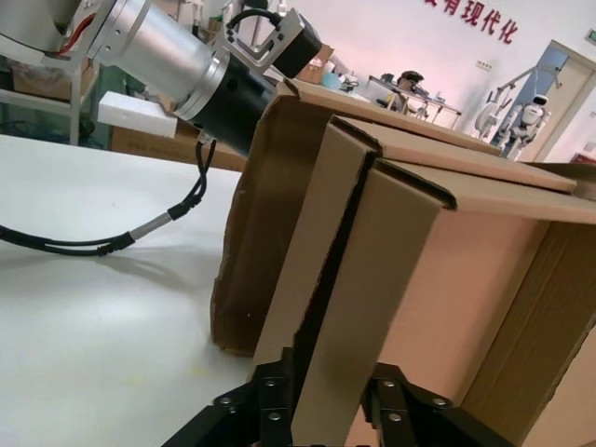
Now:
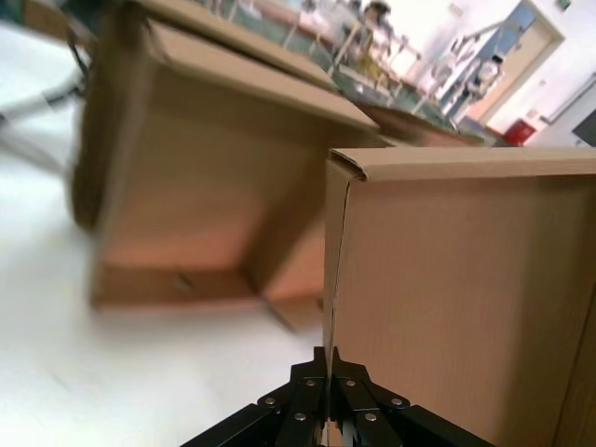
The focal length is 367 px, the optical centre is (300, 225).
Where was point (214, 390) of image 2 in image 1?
out of view
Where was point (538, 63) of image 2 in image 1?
[584, 97]
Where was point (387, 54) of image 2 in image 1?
[425, 116]
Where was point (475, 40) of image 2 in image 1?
[511, 88]
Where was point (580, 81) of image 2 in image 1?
out of view
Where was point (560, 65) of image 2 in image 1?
out of view
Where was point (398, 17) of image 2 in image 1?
[428, 82]
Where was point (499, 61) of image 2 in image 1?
[542, 102]
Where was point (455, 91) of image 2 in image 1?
[502, 139]
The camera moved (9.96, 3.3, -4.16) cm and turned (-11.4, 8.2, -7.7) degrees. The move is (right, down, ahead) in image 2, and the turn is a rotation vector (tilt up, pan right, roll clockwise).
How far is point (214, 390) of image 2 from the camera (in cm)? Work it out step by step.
In image 1: out of view, so can't triangulate
Estimated depth ≈ 34.2 cm
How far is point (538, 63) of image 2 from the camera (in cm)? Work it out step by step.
In image 1: (584, 97)
Lens distortion: small
Corrected for the turn = (584, 97) rotated by (11.4, -8.2, 7.7) degrees = (544, 63)
Disparity in x = 544 − 538 = 6 px, too small to triangulate
Estimated depth ≈ 722.1 cm
